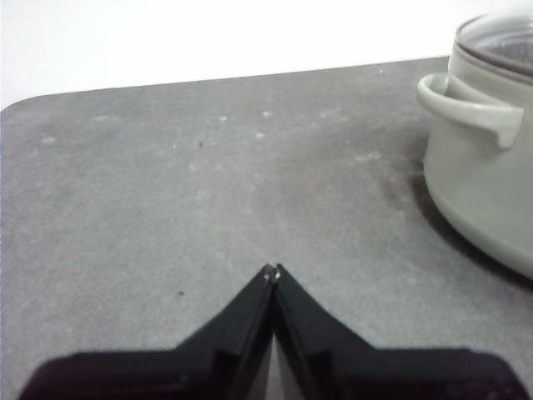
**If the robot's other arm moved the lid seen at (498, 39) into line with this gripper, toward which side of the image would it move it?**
left

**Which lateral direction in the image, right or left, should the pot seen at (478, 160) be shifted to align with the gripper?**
left

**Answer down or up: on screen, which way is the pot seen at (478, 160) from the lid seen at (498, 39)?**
down

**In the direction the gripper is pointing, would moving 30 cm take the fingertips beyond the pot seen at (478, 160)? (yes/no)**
yes

